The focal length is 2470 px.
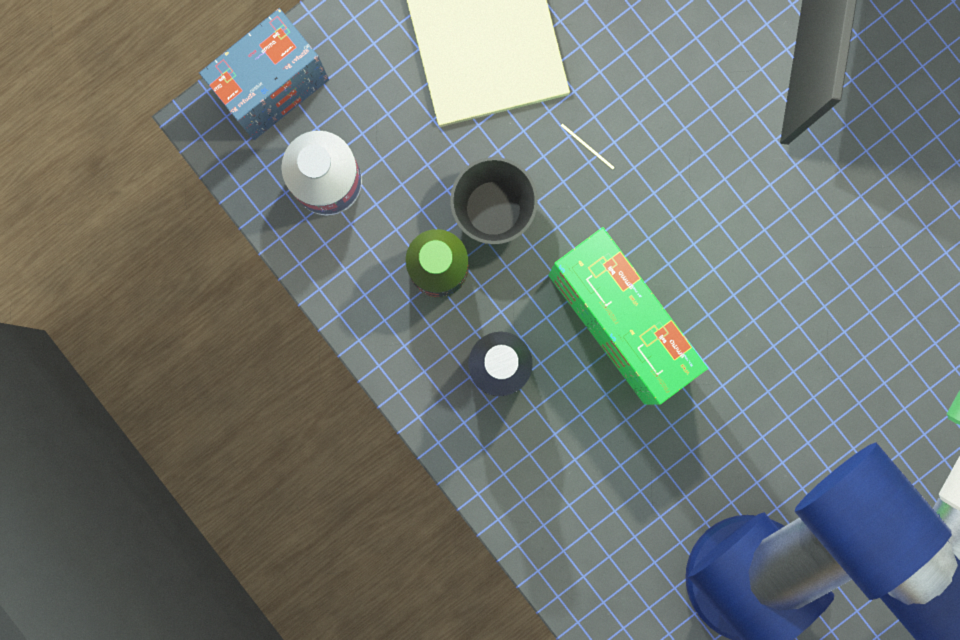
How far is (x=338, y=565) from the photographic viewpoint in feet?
10.833

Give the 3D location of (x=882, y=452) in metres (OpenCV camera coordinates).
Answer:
(0.350, 0.115, 2.153)

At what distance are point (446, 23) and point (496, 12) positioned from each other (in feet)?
0.165

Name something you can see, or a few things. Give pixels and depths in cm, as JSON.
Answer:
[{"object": "box", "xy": [626, 319], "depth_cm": 223.3}, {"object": "bottle", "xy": [321, 172], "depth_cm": 224.9}]

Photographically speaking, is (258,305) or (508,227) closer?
(508,227)

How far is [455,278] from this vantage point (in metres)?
2.307

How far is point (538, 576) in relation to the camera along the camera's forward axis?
2.436 metres

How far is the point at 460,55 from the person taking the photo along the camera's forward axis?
2.432 meters

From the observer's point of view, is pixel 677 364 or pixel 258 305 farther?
pixel 258 305

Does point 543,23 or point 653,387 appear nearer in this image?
point 653,387

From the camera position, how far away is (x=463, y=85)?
95.72 inches

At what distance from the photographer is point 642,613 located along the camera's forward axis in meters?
2.435

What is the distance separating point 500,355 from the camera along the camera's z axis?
2212 millimetres

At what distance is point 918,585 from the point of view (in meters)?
2.178

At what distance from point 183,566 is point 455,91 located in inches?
31.90

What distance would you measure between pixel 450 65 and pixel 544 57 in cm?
9.3

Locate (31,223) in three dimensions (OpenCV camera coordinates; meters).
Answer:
(-0.602, -0.129, 3.317)

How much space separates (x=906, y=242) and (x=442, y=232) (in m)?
0.477
